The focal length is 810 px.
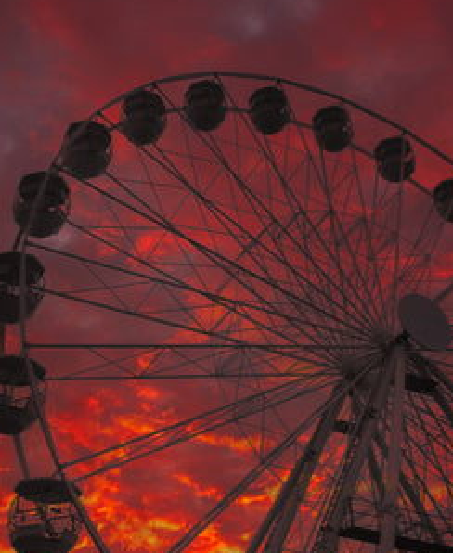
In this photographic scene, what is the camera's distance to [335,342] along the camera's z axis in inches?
859

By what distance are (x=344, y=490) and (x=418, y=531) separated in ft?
10.9

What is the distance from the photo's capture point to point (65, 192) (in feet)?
69.5

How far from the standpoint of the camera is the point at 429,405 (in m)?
22.8

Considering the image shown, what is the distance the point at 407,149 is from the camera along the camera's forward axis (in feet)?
82.8

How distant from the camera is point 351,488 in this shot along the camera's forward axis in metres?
19.1

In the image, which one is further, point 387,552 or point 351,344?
point 351,344

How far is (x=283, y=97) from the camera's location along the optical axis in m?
24.1

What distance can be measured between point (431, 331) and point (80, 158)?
408 inches

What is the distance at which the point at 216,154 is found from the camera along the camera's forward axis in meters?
22.4

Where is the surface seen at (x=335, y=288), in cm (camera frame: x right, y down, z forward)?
(290, 33, 2208)

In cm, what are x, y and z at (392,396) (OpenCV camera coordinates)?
(406, 295, 2019)

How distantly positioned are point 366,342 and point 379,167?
249 inches

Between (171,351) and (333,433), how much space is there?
5517mm

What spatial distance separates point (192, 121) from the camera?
22971 mm

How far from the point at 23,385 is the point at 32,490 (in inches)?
104

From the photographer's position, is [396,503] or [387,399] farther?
[387,399]

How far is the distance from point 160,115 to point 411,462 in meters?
11.7

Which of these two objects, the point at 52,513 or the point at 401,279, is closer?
the point at 52,513

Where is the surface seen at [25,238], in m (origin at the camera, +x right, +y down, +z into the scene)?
(-4.98, -0.94, 19.68)

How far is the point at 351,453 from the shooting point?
801 inches
